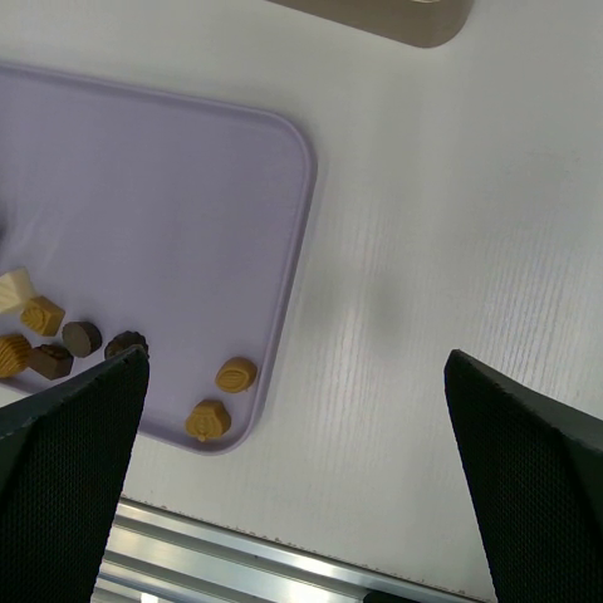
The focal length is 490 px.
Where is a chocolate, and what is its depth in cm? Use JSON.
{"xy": [82, 338], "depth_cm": 32.5}
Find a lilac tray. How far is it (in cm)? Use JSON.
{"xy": [148, 207], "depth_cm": 32.4}
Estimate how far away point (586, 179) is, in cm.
26.8
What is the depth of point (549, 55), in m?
0.27
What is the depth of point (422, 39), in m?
0.27
